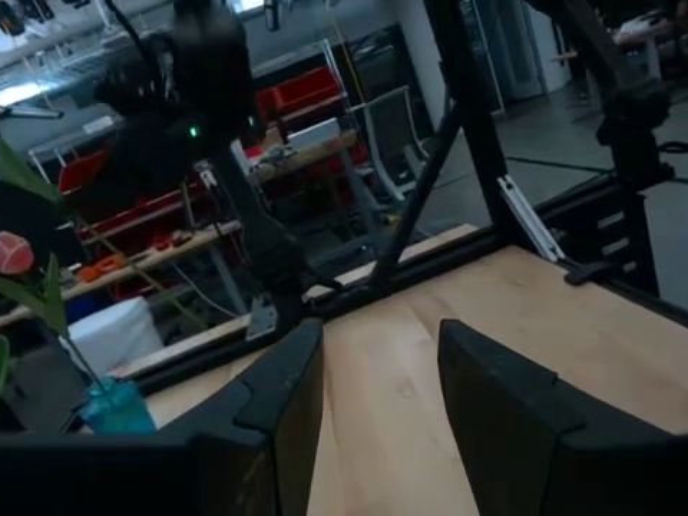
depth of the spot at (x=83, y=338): 2.4 m
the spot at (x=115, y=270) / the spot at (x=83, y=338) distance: 0.6 m
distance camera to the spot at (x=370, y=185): 3.1 m
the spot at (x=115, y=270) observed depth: 2.8 m
